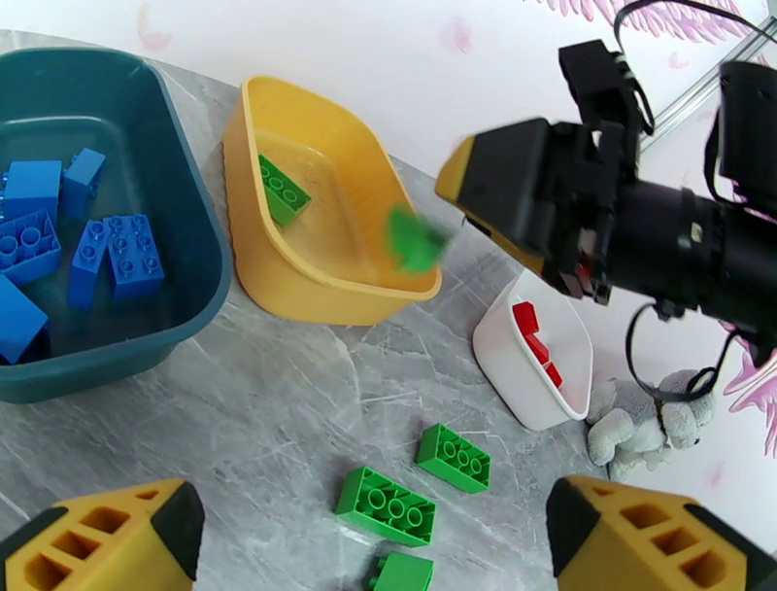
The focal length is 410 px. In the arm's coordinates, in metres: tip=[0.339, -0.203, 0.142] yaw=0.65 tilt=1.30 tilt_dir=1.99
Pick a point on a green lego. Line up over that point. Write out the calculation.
Green lego: at (379, 505)
Going straight down, the gripper lands at: (212, 540)
Error right in the image ≈ 0.093 m
Error up in the image ≈ 0.037 m
Image right, in the arm's axes = (cos(yaw), sin(yaw)) = (cos(0.65), sin(0.65)) = (0.796, 0.605)
Image up, in the arm's axes = (-sin(yaw), cos(yaw)) = (-0.605, 0.796)
Move = error right · image right + error up · image up = 0.093 · (0.796, 0.605) + 0.037 · (-0.605, 0.796) = (0.052, 0.086) m
Target = tip + move = (0.339, -0.203) + (0.052, 0.086) = (0.391, -0.117) m
Distance to move = √(0.052² + 0.086²) = 0.100 m
Lined up before moving (within 0.02 m)? 0.100 ≥ 0.02, so no
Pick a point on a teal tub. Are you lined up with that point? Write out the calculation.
Teal tub: at (68, 101)
Going straight down, the gripper lands at: (212, 540)
Error right in the image ≈ -0.217 m
Error up in the image ≈ 0.233 m
Image right, in the arm's axes = (cos(yaw), sin(yaw)) = (cos(0.65), sin(0.65)) = (0.796, 0.605)
Image up, in the arm's axes = (-sin(yaw), cos(yaw)) = (-0.605, 0.796)
Move = error right · image right + error up · image up = -0.217 · (0.796, 0.605) + 0.233 · (-0.605, 0.796) = (-0.314, 0.054) m
Target = tip + move = (0.339, -0.203) + (-0.314, 0.054) = (0.025, -0.149) m
Distance to move = √((-0.314)² + 0.054²) = 0.319 m
Lined up (within 0.02 m)? 0.319 ≥ 0.02, so no
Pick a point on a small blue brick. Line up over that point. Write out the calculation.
Small blue brick: at (87, 257)
Going straight down, the gripper lands at: (212, 540)
Error right in the image ≈ -0.110 m
Error up in the image ≈ 0.102 m
Image right, in the arm's axes = (cos(yaw), sin(yaw)) = (cos(0.65), sin(0.65)) = (0.796, 0.605)
Image up, in the arm's axes = (-sin(yaw), cos(yaw)) = (-0.605, 0.796)
Move = error right · image right + error up · image up = -0.110 · (0.796, 0.605) + 0.102 · (-0.605, 0.796) = (-0.149, 0.015) m
Target = tip + move = (0.339, -0.203) + (-0.149, 0.015) = (0.190, -0.188) m
Distance to move = √((-0.149)² + 0.015²) = 0.150 m
Lined up before moving (within 0.02 m)? 0.150 ≥ 0.02, so no
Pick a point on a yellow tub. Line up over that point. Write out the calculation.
Yellow tub: at (335, 261)
Going straight down, the gripper lands at: (212, 540)
Error right in the image ≈ 0.057 m
Error up in the image ≈ 0.239 m
Image right, in the arm's axes = (cos(yaw), sin(yaw)) = (cos(0.65), sin(0.65)) = (0.796, 0.605)
Image up, in the arm's axes = (-sin(yaw), cos(yaw)) = (-0.605, 0.796)
Move = error right · image right + error up · image up = 0.057 · (0.796, 0.605) + 0.239 · (-0.605, 0.796) = (-0.099, 0.225) m
Target = tip + move = (0.339, -0.203) + (-0.099, 0.225) = (0.240, 0.022) m
Distance to move = √((-0.099)² + 0.225²) = 0.246 m
Lined up before moving (within 0.02 m)? 0.246 ≥ 0.02, so no
